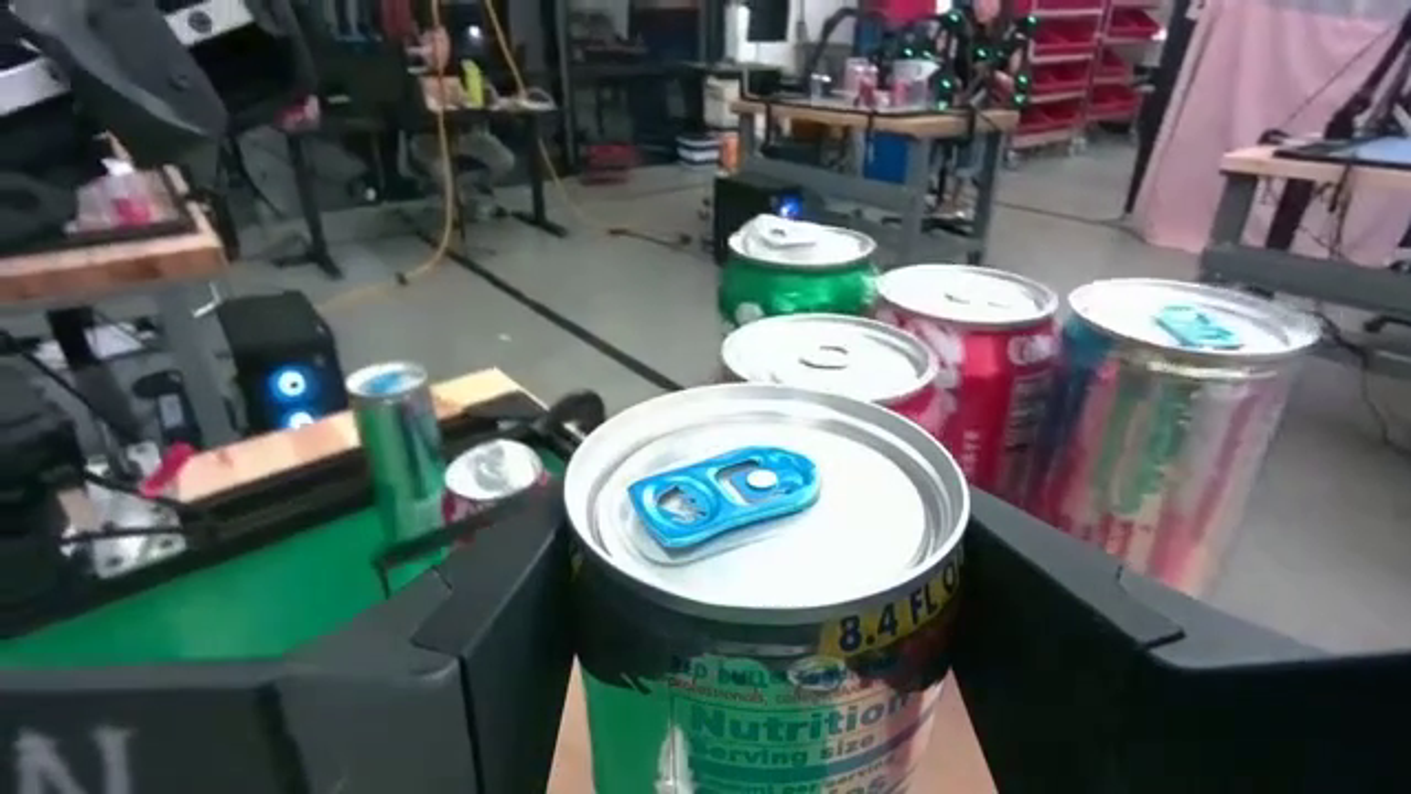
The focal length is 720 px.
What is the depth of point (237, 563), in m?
0.52
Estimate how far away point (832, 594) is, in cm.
7.6
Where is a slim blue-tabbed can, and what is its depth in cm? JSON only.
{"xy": [768, 578], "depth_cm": 7.8}
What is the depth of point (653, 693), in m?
0.08
